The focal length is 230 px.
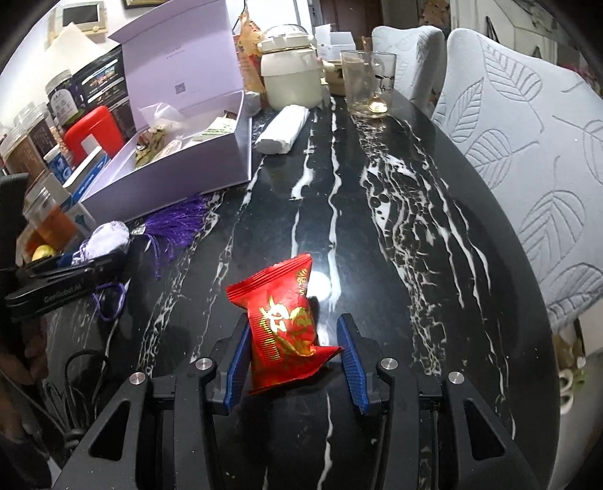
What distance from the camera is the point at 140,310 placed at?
0.511ft

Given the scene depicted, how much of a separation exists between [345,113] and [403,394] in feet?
1.271

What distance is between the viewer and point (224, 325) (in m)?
0.141

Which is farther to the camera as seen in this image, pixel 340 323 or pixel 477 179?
pixel 477 179

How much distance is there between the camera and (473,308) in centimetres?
11.9

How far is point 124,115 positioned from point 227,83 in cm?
22.4

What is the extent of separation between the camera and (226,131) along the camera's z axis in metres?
0.280

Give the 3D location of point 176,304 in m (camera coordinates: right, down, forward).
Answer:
(-0.090, 0.035, 0.155)

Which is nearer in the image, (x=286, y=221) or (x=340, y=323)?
(x=340, y=323)

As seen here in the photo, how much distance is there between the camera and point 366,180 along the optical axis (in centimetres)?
20.6

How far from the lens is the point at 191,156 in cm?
19.4

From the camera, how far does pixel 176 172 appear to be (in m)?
0.203

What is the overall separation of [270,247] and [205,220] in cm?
7.8

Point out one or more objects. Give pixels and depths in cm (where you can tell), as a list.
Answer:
- black marble table (377, 225): 17.2 cm
- glass (367, 85)
- white roll (285, 127): 26.1 cm
- cream pot (292, 78): 28.2 cm
- red snack packet (283, 323): 10.0 cm

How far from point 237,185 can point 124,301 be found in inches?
6.37

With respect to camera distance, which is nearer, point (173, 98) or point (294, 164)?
point (294, 164)

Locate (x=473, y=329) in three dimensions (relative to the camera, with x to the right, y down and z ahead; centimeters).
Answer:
(11.3, 4.6, 11.1)

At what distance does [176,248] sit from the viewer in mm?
189
